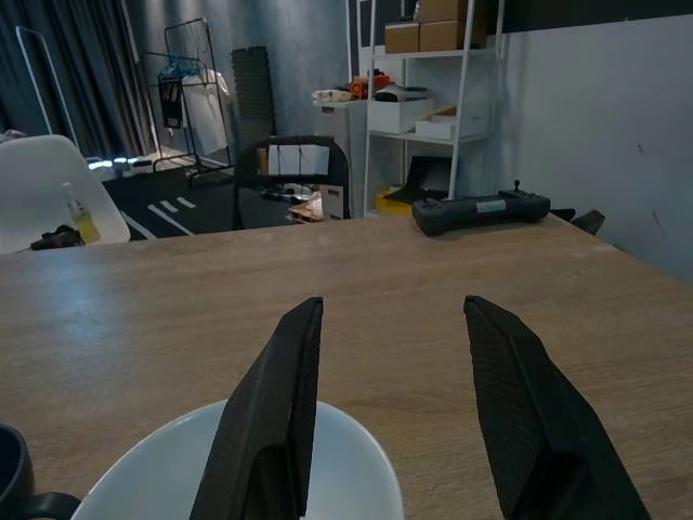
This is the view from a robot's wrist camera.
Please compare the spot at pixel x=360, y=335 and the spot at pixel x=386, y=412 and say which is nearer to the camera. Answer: the spot at pixel x=386, y=412
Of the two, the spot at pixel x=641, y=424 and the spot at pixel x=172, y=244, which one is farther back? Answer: the spot at pixel x=172, y=244
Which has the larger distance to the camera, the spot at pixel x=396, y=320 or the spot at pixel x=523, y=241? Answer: the spot at pixel x=523, y=241
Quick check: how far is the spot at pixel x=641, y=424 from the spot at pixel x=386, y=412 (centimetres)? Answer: 17.1cm
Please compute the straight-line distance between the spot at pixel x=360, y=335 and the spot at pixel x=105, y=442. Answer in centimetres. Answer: 22.0cm
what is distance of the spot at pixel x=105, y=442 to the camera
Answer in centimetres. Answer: 30.9cm
